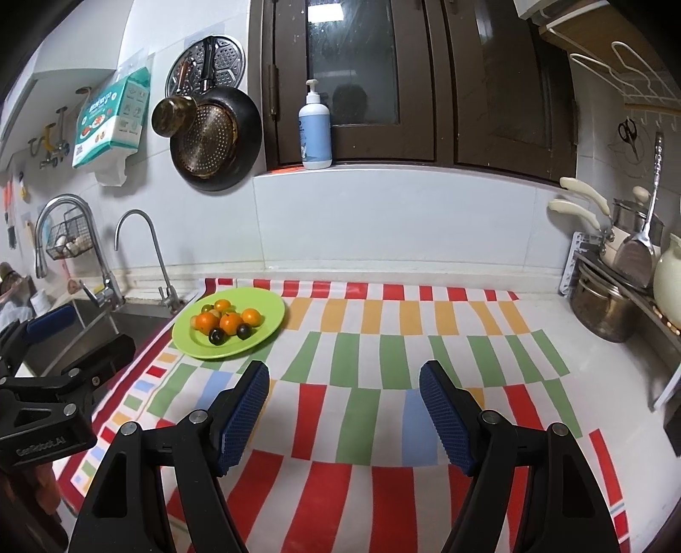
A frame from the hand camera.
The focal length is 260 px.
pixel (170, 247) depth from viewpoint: 55.7 cm
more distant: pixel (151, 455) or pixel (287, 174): pixel (287, 174)
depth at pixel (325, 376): 33.8 cm
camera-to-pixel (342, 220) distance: 49.4 cm
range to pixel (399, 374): 33.7 cm
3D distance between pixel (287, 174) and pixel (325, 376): 36.7 cm
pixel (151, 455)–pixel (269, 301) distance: 44.0 cm
